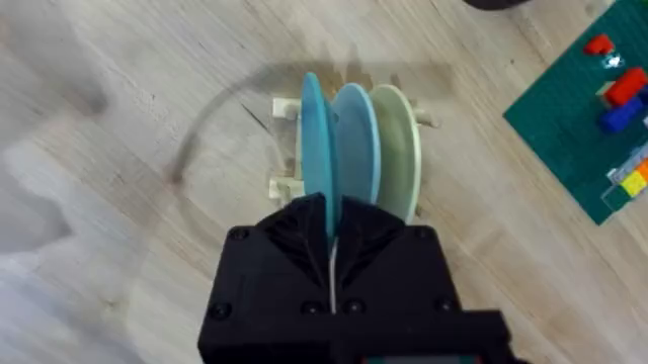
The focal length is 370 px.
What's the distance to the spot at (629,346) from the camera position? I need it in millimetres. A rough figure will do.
About 416 millimetres.

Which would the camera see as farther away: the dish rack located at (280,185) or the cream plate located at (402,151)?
My answer is the dish rack.

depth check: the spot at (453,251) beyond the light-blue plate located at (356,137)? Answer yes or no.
yes

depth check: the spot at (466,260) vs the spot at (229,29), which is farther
The spot at (466,260) is further.

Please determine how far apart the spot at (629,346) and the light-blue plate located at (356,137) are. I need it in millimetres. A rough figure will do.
I get 431 millimetres.

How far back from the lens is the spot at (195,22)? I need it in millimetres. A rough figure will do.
It's about 286 millimetres away.

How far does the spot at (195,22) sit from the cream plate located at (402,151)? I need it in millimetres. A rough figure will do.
Estimated: 192 millimetres.

